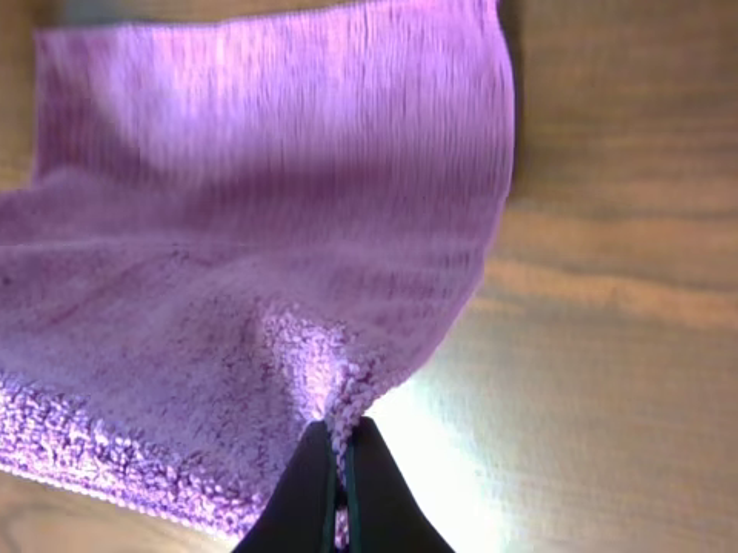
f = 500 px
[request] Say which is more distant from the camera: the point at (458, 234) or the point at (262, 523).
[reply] the point at (458, 234)
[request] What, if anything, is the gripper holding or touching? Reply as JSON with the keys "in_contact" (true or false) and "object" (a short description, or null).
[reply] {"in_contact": true, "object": "purple cloth"}
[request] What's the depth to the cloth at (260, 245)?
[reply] 264 millimetres
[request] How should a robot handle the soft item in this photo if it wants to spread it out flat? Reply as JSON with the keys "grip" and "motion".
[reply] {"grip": "pinch an edge or corner firmly", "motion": "lift slowly and pull outward gently to smooth out the folds"}
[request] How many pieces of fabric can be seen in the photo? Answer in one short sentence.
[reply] There is one piece of fabric.
